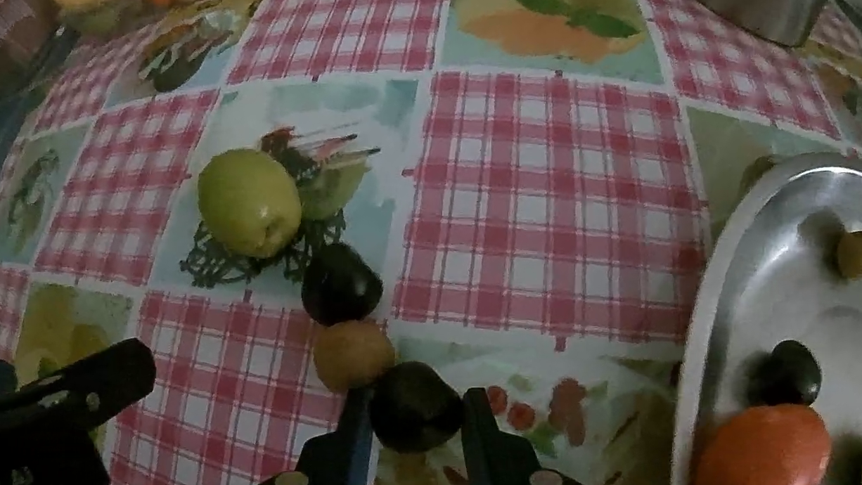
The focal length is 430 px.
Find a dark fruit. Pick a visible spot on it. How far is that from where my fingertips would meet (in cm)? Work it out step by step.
Where the fingertips would meet: pixel (414, 409), depth ≈ 12.9 cm
Dark fruit: pixel (415, 411), depth ≈ 11.6 cm
Forward = object depth - fingertip depth = 11.6 - 12.9 = -1.3 cm
Right of the fingertips ≈ 0.0 cm
Down from the fingertips ≈ -0.3 cm
Total distance = sqrt(forward^2 + right^2 + down^2) = sqrt((-1.3)^2 + 0.0^2 + (-0.3)^2) = 1.3 cm
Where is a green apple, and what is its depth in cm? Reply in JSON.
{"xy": [247, 195], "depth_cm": 14.4}
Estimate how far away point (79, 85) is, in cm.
26.0
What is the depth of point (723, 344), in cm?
12.2
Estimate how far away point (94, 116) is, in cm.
23.6
